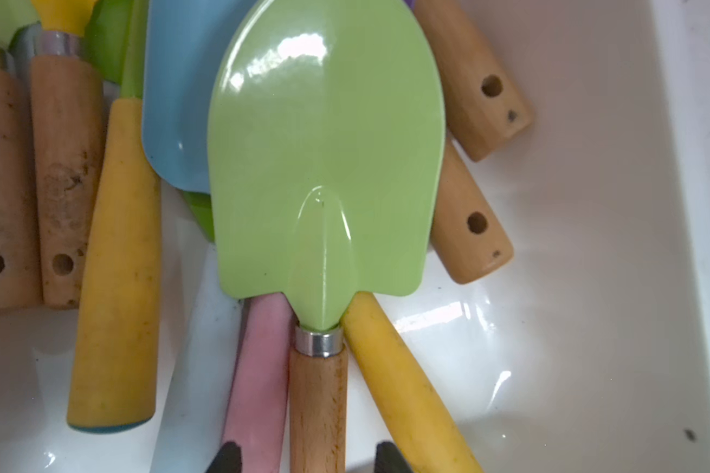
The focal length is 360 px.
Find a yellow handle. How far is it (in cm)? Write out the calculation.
Position in the image: (429, 439)
Opposite edges: (390, 432), (442, 401)
Span in the image = sqrt((442 - 390)**2 + (432 - 401)**2) = 61 px
Real span ~ 2.2 cm
Distance from the camera = focal length * real span / span in the image = 360 * 2.2 / 61 = 13.0 cm
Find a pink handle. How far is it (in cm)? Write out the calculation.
Position in the image: (256, 419)
Opposite edges: (225, 422), (283, 428)
Span in the image = sqrt((283 - 225)**2 + (428 - 422)**2) = 58 px
Real span ~ 2.2 cm
Distance from the camera = focal length * real span / span in the image = 360 * 2.2 / 58 = 13.7 cm
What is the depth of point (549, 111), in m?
0.111
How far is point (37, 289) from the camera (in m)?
0.124
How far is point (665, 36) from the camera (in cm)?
7.9
